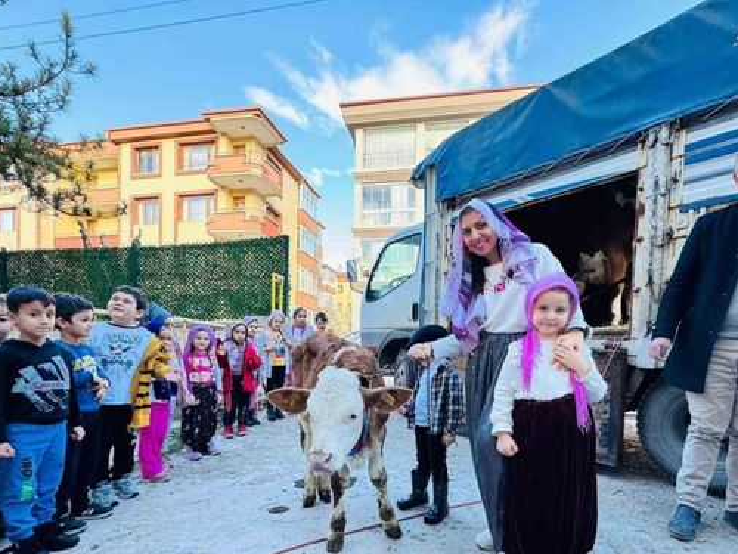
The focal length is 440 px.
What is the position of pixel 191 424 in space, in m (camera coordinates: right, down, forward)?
(-1.69, 1.41, 4.32)

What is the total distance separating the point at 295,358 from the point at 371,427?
67.9 inches

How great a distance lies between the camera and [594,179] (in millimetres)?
3513

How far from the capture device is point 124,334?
10.9ft

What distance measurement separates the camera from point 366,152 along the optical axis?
23367 millimetres

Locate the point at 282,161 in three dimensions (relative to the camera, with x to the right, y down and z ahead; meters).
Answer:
(-4.88, -6.57, 25.60)

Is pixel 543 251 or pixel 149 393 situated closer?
pixel 543 251

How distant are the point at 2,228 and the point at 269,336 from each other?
26.6 metres

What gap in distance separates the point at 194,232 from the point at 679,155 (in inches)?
876

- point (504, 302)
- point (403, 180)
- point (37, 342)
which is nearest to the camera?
point (504, 302)

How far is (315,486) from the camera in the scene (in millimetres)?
3108

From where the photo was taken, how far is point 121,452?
10.9ft

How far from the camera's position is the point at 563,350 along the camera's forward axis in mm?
1742

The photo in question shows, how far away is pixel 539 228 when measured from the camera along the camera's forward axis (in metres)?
5.91

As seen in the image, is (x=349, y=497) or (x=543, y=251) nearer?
(x=543, y=251)

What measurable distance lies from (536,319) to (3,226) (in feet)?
103

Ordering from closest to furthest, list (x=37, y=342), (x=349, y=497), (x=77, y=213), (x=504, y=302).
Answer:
(x=504, y=302) < (x=37, y=342) < (x=349, y=497) < (x=77, y=213)

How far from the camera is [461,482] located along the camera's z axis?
11.1 ft

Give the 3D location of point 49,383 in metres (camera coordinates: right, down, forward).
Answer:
(-1.73, 0.58, 2.48)

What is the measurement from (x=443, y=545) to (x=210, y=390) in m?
2.81

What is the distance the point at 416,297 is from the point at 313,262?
23.7 m

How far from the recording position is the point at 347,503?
3.08 meters

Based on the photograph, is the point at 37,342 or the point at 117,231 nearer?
the point at 37,342
